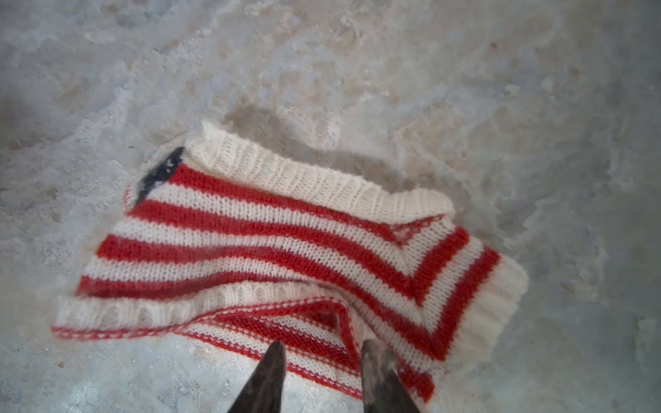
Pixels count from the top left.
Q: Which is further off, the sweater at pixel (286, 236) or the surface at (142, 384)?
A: the surface at (142, 384)
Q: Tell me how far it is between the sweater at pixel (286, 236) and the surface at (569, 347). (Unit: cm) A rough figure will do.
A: 15 cm
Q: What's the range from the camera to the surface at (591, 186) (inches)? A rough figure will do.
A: 4 in
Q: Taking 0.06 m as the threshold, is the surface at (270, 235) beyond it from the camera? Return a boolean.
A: true
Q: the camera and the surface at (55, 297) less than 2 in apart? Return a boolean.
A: false
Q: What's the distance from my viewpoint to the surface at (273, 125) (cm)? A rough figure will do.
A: 12 cm
